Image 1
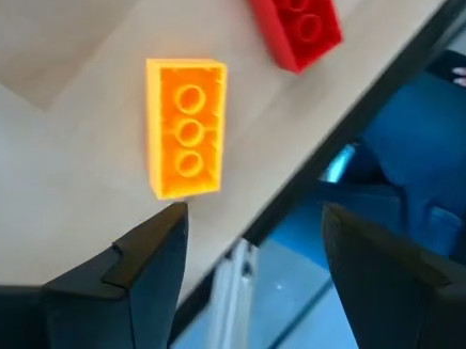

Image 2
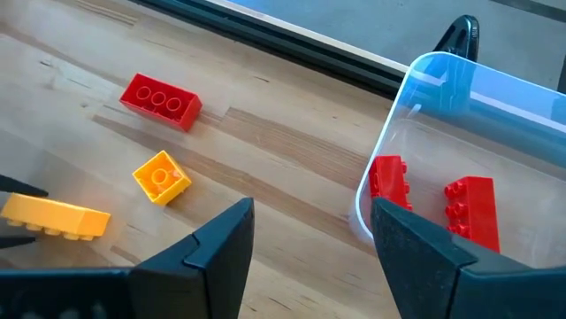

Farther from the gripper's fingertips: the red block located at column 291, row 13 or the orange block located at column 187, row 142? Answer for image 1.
The red block
